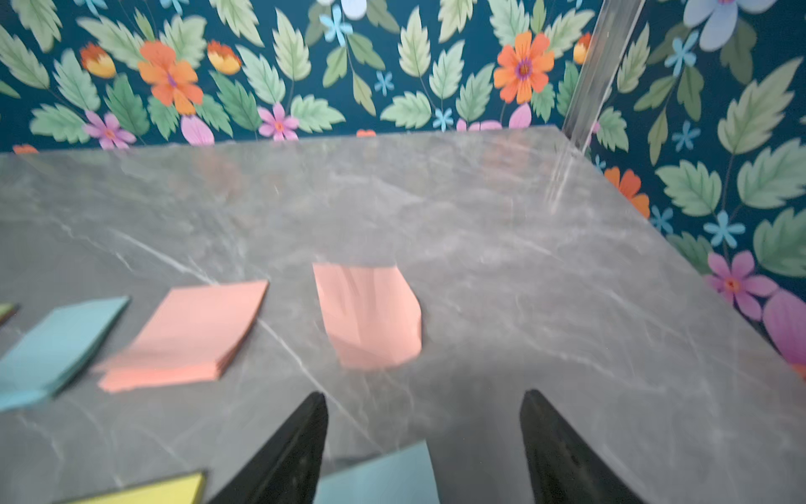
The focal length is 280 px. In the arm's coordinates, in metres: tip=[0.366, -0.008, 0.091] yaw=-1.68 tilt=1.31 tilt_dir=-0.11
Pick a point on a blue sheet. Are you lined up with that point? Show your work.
Blue sheet: pixel (396, 478)
Going straight down, the gripper lands at: (419, 471)
Offset right in the picture ≈ -0.012 m
Offset up in the picture ≈ -0.003 m
Picture right, in the arm's axes = (cos(yaw), sin(yaw)) = (cos(-1.68), sin(-1.68)) = (-0.109, -0.994)
Picture up, in the arm's axes = (-sin(yaw), cos(yaw)) = (0.994, -0.109)
Move = offset right × picture right + offset up × picture up = -0.012 × (-0.109, -0.994) + (-0.003) × (0.994, -0.109) = (-0.002, 0.012) m
Goal = tip + move = (0.366, -0.008) + (-0.002, 0.012) = (0.364, 0.004) m
Length of the move = √((-0.002)² + 0.012²) = 0.012 m
Lined up (within 0.02 m)? 0.012 < 0.02, so yes
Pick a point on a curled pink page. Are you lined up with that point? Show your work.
Curled pink page: pixel (367, 301)
Going straight down, the gripper lands at: (419, 471)
Offset right in the picture ≈ -0.038 m
Offset up in the picture ≈ 0.094 m
Picture right, in the arm's axes = (cos(yaw), sin(yaw)) = (cos(-1.68), sin(-1.68)) = (-0.109, -0.994)
Picture up, in the arm's axes = (-sin(yaw), cos(yaw)) = (0.994, -0.109)
Move = offset right × picture right + offset up × picture up = -0.038 × (-0.109, -0.994) + 0.094 × (0.994, -0.109) = (0.098, 0.028) m
Goal = tip + move = (0.366, -0.008) + (0.098, 0.028) = (0.464, 0.020) m
Length of the move = √(0.098² + 0.028²) = 0.102 m
Lined up (within 0.02 m)? 0.102 ≥ 0.02, so no
